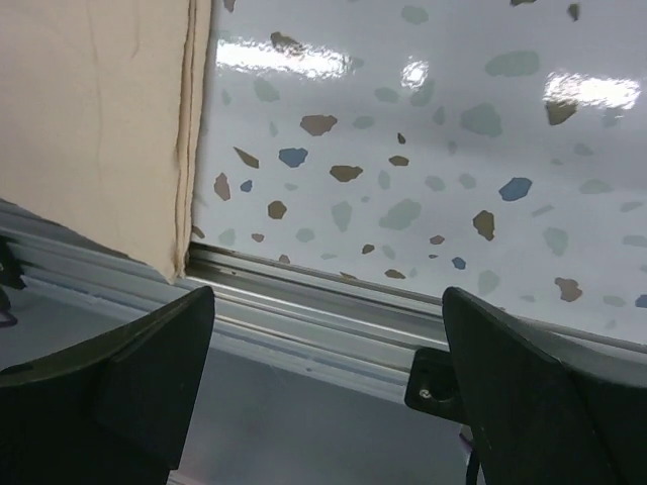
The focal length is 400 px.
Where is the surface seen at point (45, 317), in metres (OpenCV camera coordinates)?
(-0.342, 0.083, 0.471)

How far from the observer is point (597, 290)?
219mm

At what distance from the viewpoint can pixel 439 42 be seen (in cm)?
17.2

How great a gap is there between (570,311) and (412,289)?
9.3 centimetres

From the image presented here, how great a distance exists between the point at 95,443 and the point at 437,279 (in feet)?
0.685

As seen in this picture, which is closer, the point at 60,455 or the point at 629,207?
the point at 60,455

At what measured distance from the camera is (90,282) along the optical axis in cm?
39.0

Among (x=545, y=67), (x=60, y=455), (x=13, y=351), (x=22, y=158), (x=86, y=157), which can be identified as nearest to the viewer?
(x=60, y=455)

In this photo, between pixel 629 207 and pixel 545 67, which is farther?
pixel 629 207

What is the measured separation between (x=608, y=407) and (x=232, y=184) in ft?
0.767

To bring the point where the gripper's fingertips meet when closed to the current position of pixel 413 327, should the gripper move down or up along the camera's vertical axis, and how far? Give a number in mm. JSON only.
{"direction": "down", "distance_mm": 40}

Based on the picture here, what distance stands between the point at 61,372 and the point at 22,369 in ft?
0.035

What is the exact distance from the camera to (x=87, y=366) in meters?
0.075

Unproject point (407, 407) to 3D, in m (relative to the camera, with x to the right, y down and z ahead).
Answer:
(0.066, 0.138, 0.343)

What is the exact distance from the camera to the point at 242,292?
0.320 meters

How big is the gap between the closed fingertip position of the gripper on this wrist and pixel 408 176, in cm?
9.7

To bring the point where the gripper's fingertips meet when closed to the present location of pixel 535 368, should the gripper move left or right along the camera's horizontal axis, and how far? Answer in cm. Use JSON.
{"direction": "right", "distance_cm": 4.4}

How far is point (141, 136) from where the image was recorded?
25.1 cm

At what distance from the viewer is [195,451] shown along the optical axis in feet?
1.896

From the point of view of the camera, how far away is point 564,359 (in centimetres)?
8.2

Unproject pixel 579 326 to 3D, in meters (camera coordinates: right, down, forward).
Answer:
(0.150, 0.047, 0.237)

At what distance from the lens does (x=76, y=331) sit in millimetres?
466

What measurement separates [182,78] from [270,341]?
0.220 meters

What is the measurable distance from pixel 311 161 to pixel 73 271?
0.300m

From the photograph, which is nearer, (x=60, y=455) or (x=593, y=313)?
(x=60, y=455)

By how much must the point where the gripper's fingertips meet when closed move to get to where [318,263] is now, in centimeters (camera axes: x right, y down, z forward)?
(-0.7, -0.8, 12.6)

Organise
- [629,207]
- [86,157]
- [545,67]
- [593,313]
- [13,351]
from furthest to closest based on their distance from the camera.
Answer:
[13,351], [86,157], [593,313], [629,207], [545,67]
